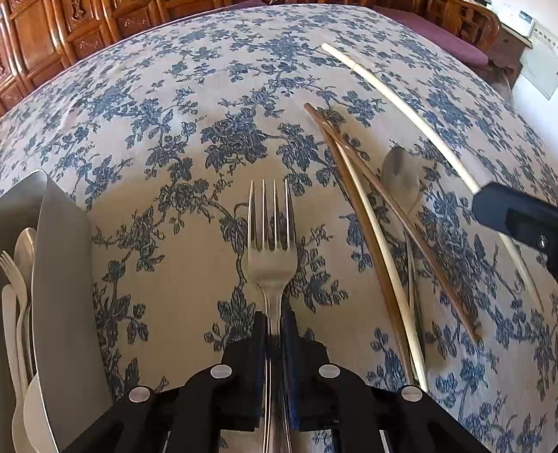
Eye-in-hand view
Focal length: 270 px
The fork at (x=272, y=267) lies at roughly 13.7cm from the camera.
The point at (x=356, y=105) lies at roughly 21.6cm from the camera.
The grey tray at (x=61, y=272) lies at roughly 10.5cm from the camera.
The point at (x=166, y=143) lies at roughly 19.4cm from the camera.
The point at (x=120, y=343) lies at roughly 11.8cm from the camera.
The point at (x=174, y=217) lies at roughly 15.7cm from the camera.
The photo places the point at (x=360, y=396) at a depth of 6.2cm.
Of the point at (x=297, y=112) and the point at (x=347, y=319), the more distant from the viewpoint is the point at (x=297, y=112).
